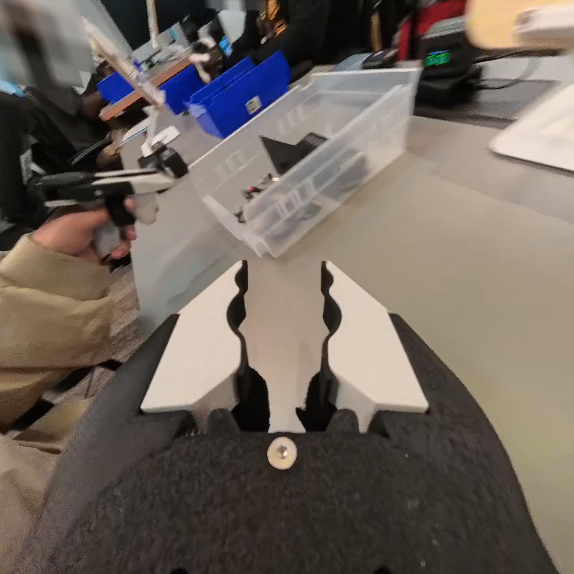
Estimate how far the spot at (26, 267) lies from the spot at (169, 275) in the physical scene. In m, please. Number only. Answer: 0.180
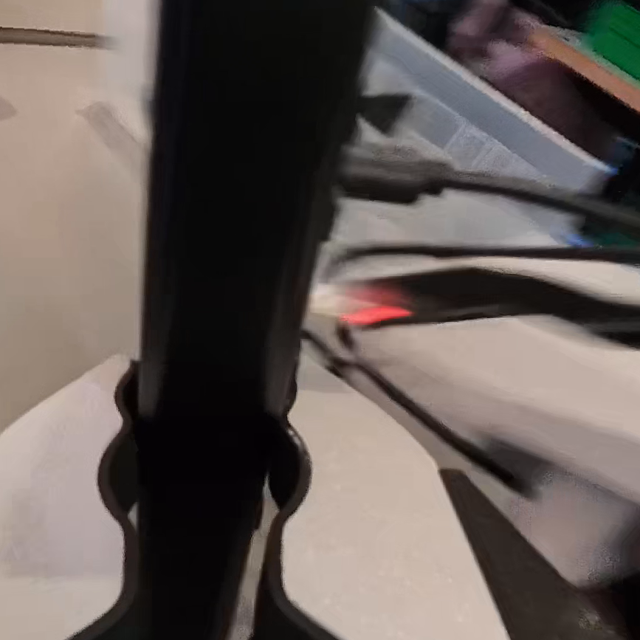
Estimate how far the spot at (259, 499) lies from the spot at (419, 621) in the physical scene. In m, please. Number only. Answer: 0.042
